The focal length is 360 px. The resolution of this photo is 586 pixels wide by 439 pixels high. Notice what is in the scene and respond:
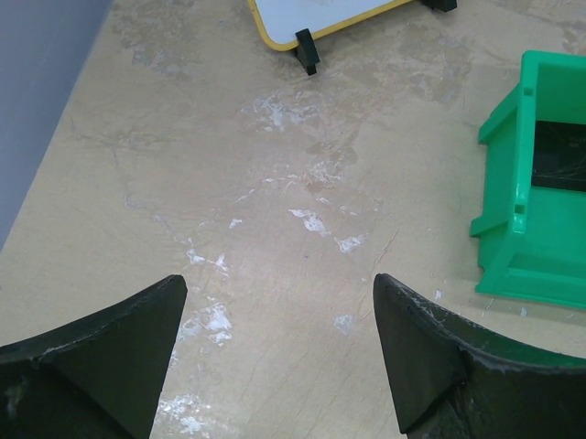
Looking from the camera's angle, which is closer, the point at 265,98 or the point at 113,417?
the point at 113,417

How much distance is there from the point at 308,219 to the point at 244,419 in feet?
0.59

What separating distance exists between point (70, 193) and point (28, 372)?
349mm

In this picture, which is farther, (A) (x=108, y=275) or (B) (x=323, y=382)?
(A) (x=108, y=275)

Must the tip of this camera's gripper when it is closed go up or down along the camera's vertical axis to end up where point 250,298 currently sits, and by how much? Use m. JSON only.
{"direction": "down", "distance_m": 0.043}

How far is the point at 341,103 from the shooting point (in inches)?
13.81

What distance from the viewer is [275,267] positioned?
322 millimetres

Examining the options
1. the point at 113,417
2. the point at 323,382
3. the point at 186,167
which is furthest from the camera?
the point at 186,167

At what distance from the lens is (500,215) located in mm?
256

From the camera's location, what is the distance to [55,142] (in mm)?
367

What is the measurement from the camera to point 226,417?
0.980 ft

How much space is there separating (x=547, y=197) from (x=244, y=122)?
0.947ft

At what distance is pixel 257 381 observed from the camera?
0.993ft

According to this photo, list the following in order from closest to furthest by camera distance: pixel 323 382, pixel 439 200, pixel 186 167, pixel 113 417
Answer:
pixel 113 417
pixel 323 382
pixel 439 200
pixel 186 167

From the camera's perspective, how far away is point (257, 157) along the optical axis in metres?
0.35

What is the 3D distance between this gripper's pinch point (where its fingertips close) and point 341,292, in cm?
17.5

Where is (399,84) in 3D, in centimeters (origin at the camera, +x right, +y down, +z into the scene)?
(10.1, -13.7, 35.1)

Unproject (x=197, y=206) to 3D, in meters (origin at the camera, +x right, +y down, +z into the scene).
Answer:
(-0.096, -0.016, 0.340)

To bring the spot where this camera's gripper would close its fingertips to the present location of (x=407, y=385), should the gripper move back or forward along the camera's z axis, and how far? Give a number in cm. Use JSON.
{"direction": "back", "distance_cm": 4.4}

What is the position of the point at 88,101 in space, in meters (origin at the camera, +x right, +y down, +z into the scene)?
(-0.223, -0.129, 0.375)

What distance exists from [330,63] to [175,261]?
0.814 ft

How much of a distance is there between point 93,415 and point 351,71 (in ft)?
1.16

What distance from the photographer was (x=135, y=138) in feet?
1.18

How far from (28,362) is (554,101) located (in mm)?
374

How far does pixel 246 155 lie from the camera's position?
0.35 meters

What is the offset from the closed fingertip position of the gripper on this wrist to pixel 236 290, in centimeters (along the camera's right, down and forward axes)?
(-4.6, 3.6, 17.2)

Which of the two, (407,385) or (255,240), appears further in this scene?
(255,240)
